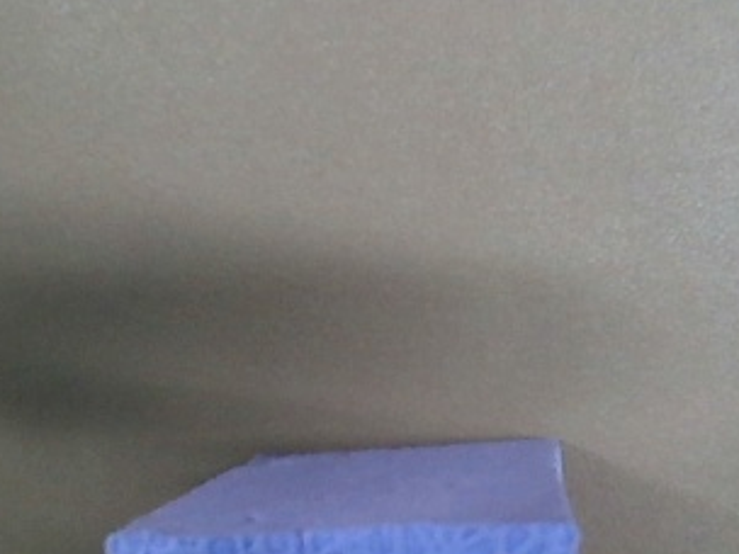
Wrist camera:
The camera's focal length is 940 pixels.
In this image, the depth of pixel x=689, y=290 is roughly 162 mm.
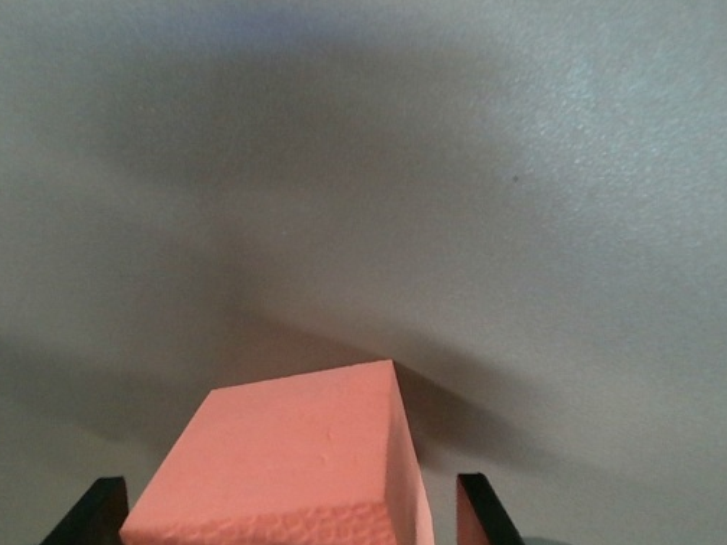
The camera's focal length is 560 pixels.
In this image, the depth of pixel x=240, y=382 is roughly 170 mm.
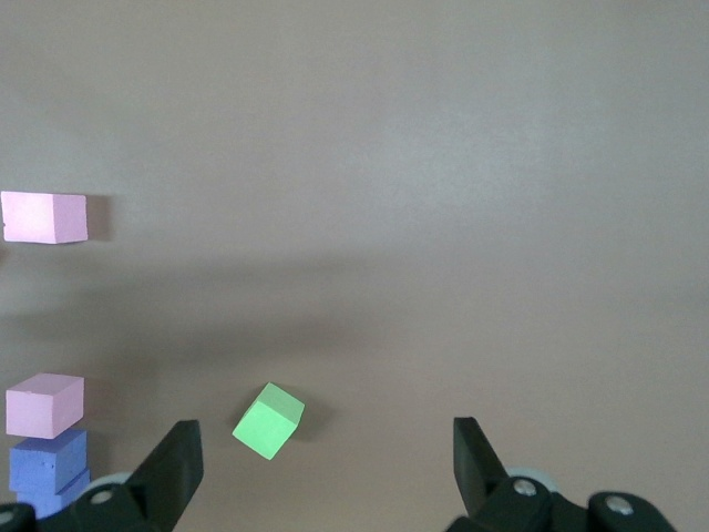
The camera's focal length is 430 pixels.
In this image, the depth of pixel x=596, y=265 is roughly 545 mm.
